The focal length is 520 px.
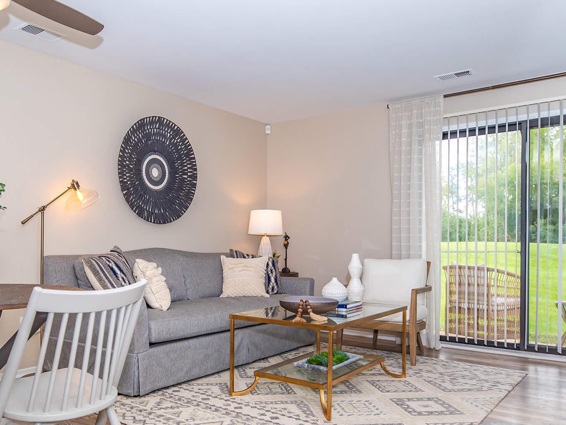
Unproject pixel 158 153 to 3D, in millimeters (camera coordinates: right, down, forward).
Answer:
(-1199, -556, 4897)

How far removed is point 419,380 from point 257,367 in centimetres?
122

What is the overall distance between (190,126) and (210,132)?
0.29m

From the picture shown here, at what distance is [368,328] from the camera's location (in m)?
4.29

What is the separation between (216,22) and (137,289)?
2.38 metres

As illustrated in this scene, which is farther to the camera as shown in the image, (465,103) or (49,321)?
(465,103)

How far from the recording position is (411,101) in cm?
548

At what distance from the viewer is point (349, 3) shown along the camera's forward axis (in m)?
3.36

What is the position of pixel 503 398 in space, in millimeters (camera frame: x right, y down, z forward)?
(1410, 1220, 3510)

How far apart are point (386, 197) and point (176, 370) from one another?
3048 mm

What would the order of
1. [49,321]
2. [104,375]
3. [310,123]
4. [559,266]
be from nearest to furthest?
[49,321] → [104,375] → [559,266] → [310,123]

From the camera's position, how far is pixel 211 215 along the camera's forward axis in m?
5.60

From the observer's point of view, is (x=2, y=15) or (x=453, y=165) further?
(x=453, y=165)

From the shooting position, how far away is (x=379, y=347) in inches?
199

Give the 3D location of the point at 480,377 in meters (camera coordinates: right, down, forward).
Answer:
(1.45, 1.25, 4.03)

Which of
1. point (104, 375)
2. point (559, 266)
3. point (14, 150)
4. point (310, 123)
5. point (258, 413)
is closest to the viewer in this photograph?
point (104, 375)

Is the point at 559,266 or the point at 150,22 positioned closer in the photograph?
the point at 150,22

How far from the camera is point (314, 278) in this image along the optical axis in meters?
5.96

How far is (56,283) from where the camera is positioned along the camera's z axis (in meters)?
3.40

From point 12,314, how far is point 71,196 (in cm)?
102

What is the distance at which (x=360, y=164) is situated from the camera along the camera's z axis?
19.0 feet

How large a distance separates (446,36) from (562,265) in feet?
7.40

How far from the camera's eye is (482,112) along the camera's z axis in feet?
17.3
